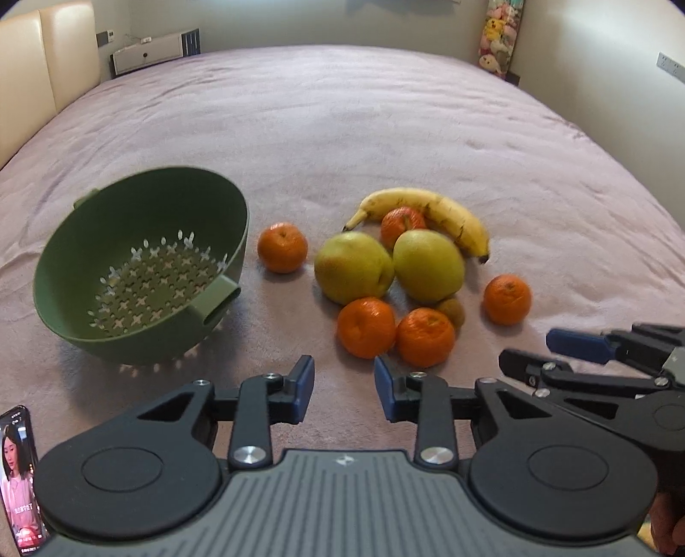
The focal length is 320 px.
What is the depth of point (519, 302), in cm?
25.1
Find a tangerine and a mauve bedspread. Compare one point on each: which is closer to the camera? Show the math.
Tangerine: pixel (364, 333), depth ≈ 23.0 cm
Mauve bedspread: pixel (310, 128), depth ≈ 50.3 cm
Comparison: 23.0 < 50.3
Closer to the camera: tangerine
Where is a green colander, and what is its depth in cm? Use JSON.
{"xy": [139, 273], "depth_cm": 27.7}
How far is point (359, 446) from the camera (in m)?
0.200
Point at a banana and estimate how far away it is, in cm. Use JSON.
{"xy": [453, 217], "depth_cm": 30.2}
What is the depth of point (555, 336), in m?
0.186
